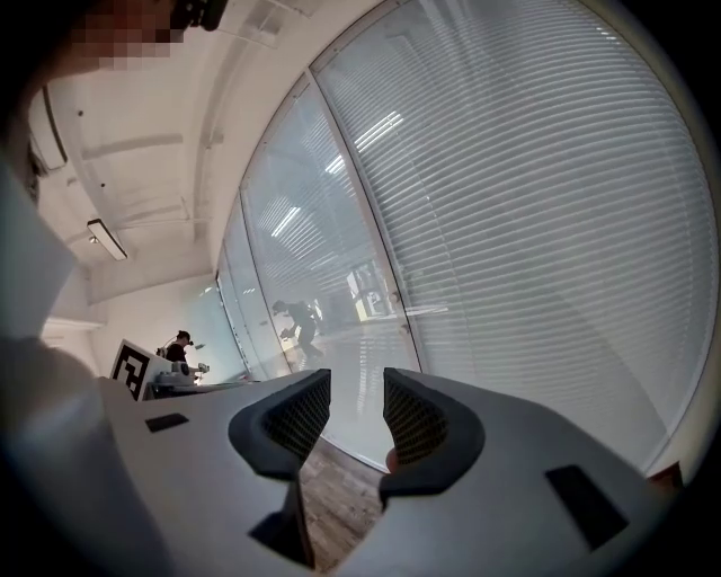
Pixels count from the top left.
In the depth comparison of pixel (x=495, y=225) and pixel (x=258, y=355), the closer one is pixel (x=495, y=225).
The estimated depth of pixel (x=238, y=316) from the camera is 7.2 ft.
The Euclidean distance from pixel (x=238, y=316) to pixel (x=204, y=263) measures 7.4 ft.
